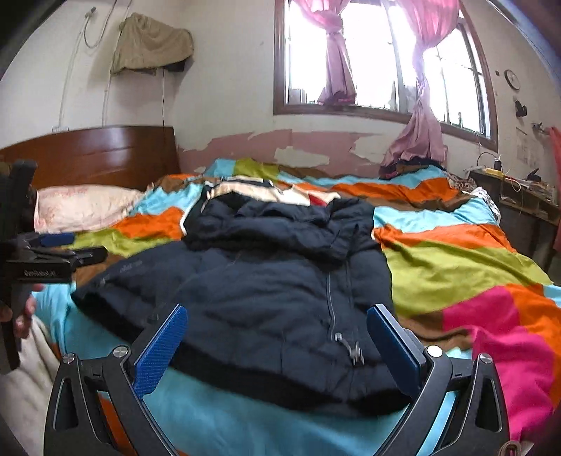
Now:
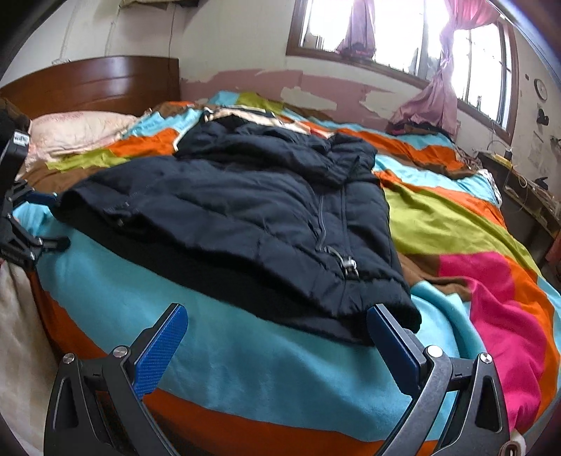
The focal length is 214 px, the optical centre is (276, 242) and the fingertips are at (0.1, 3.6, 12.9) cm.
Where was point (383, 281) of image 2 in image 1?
[383, 365]
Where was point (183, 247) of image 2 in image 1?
[218, 363]
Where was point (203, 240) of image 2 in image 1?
[235, 357]
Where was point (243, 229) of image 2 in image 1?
[267, 343]
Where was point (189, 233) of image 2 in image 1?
[222, 351]
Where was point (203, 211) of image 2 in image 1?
[229, 328]
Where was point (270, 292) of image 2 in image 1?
[292, 390]
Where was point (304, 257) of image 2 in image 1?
[317, 358]
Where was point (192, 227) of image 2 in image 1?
[223, 345]
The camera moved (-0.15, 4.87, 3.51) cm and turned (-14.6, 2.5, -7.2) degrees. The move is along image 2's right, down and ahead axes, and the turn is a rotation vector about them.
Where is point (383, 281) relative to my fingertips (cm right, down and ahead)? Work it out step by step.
In image 1: (383, 365)
Lens distortion: too large to triangulate
Depth by eye ≈ 14.2 cm
Right of the camera ≈ 7.8 cm
Down from the camera ≈ 2.9 cm
Offset = (right, down, depth) - fingertips = (7.8, 2.9, 14.2) - (0.1, 3.6, 12.9) = (7.7, -0.7, 1.3) cm
Between the fingers? no
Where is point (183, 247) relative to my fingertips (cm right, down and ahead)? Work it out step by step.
In image 1: (218, 363)
Lens distortion: too large to triangulate
Depth by eye ≈ 14.5 cm
Right of the camera ≈ -6.8 cm
Down from the camera ≈ 0.4 cm
Offset = (right, down, depth) - fingertips = (-6.8, 0.4, 14.5) - (0.1, 3.6, 12.9) = (-6.9, -3.2, 1.6) cm
Between the fingers? no
